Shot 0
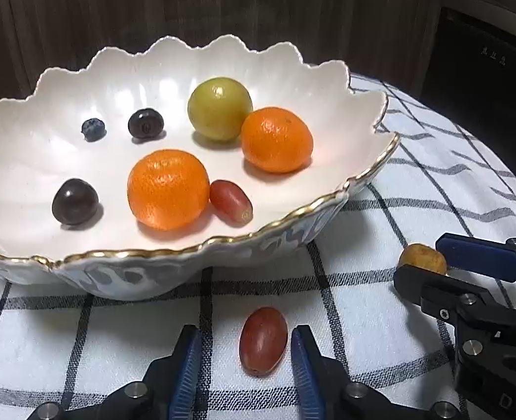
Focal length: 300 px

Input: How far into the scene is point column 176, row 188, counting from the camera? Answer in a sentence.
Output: The depth is 14.3 cm.
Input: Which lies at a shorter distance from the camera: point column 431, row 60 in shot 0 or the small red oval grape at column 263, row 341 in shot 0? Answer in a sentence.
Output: The small red oval grape at column 263, row 341 in shot 0 is closest.
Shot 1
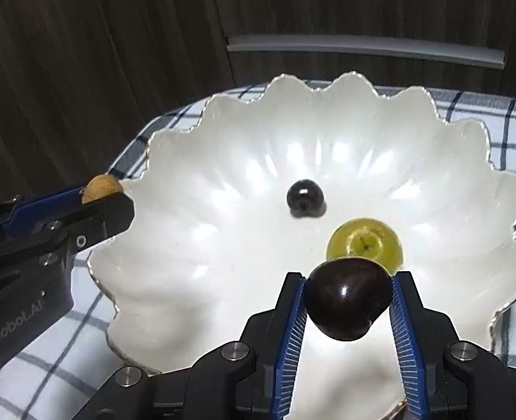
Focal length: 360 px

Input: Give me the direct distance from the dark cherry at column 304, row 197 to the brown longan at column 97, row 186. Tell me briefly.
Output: Best guess: 15.6 cm.
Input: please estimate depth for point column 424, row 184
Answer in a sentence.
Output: The camera is 26.5 cm from point column 424, row 184.
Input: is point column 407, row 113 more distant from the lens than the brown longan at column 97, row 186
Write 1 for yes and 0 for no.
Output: 1
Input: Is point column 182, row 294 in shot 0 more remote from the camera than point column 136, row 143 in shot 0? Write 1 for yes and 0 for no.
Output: 0
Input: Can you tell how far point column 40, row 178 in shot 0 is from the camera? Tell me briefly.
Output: About 18.7 cm.
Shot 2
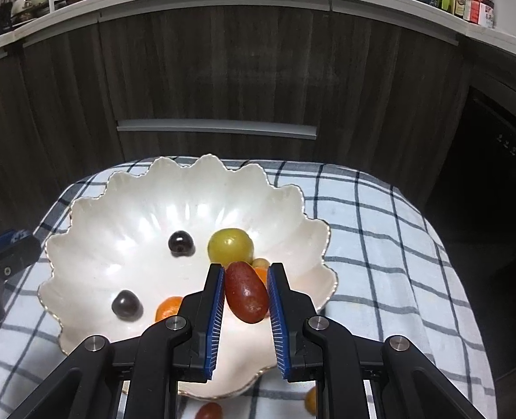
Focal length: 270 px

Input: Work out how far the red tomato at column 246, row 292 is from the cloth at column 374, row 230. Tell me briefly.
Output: Just about 28.7 cm.
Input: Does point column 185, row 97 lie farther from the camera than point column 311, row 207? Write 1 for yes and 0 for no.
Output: 1
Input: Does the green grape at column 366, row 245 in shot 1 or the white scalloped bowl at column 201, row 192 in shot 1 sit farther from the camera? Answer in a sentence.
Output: It's the white scalloped bowl.
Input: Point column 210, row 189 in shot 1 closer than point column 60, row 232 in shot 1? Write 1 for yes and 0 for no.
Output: 0
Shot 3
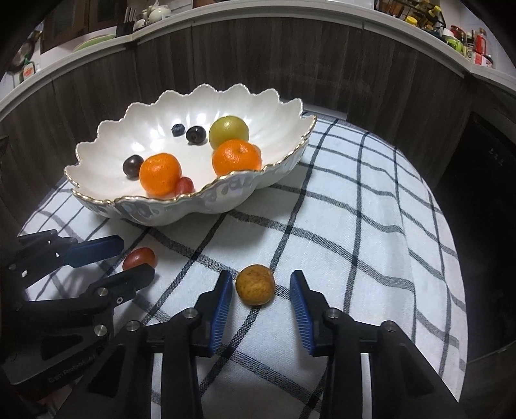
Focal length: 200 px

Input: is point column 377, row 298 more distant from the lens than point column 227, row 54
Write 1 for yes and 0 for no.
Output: 0
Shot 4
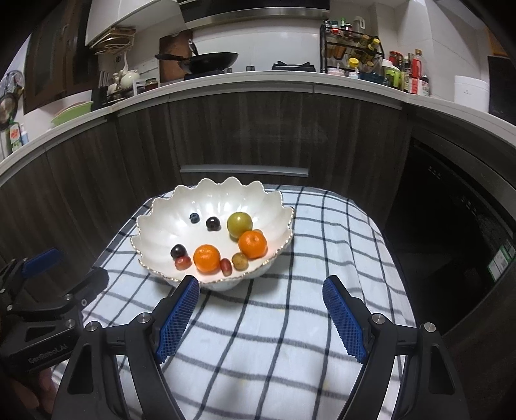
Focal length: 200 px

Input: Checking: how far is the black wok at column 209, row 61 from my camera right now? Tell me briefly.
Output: Looks like 71.3 cm.
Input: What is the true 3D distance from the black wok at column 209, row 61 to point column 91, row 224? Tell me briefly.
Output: Estimated: 98.1 cm.
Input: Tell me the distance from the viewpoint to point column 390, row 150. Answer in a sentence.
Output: It's about 64.4 cm away.
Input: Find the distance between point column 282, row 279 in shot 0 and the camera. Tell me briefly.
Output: About 14.9 cm from the camera.
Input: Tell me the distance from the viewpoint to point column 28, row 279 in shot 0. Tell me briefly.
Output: Maybe 8.8 cm.
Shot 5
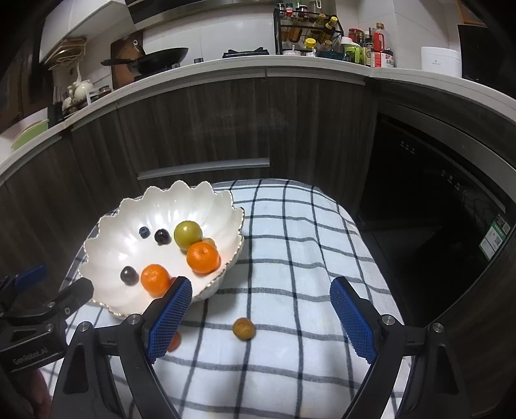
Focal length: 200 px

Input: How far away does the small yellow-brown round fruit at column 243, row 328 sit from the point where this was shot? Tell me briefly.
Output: 19.9 cm or so.
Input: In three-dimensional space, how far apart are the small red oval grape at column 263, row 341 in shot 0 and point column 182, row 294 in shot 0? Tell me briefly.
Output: roughly 5.0 cm
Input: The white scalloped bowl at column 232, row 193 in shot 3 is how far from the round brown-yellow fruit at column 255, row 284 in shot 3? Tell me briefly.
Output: Around 5.7 cm, point to point.
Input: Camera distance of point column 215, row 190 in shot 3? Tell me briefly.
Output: 11.0 cm from the camera.
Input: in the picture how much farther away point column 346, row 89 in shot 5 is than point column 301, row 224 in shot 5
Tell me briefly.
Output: Around 18.6 cm, I think.
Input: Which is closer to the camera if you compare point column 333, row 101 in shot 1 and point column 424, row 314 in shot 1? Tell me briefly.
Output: Going with point column 424, row 314 in shot 1.
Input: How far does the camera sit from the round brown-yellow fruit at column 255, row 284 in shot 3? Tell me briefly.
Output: Close to 11.4 cm.
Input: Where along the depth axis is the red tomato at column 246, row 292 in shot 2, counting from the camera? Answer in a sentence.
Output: The red tomato at column 246, row 292 in shot 2 sits about 10.7 cm away.
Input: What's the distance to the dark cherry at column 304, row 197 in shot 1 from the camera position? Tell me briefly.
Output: Roughly 27.4 cm.
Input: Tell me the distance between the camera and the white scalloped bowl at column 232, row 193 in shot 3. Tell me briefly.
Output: Depth: 12.2 cm.
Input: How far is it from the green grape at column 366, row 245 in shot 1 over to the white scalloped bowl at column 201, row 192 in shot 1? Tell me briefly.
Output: Just about 15.9 cm.
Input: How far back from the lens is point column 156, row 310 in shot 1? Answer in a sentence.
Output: It's roughly 23.4 cm from the lens.
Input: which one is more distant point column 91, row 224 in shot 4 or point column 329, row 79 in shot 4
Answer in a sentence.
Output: Point column 91, row 224 in shot 4 sits farther back.
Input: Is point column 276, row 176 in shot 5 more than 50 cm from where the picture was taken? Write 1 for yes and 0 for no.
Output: 1
